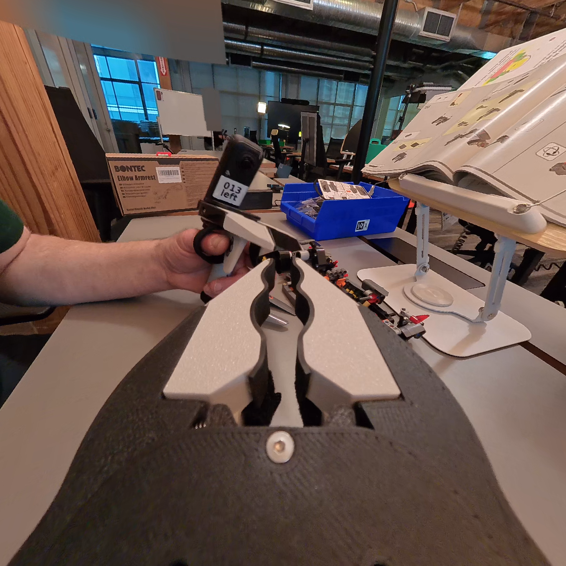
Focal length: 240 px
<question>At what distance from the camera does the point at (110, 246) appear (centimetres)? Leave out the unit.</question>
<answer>32.9</answer>
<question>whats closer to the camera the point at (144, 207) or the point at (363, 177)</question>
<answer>point at (144, 207)</answer>
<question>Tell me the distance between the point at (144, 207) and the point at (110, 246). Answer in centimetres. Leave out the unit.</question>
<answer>40.1</answer>
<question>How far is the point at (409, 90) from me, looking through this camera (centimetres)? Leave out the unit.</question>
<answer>188.0</answer>
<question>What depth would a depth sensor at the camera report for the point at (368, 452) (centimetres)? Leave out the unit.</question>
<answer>4.9</answer>
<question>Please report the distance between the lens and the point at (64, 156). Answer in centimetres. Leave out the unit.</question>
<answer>59.6</answer>
